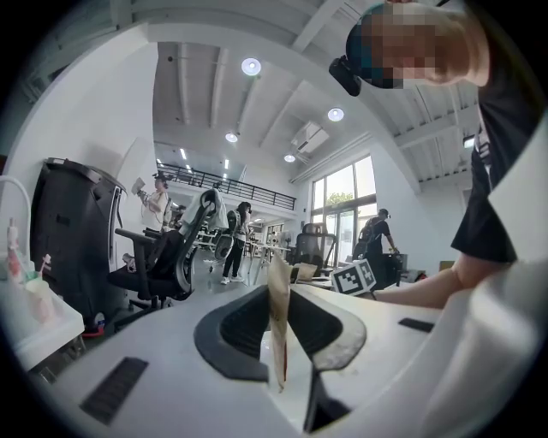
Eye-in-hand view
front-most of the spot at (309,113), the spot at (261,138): spot at (309,113)
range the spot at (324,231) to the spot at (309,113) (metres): 4.97
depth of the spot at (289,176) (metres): 6.94
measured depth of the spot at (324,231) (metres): 1.54
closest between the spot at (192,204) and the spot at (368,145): spot at (192,204)
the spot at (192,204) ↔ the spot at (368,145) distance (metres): 5.45
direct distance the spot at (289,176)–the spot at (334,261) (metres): 4.88
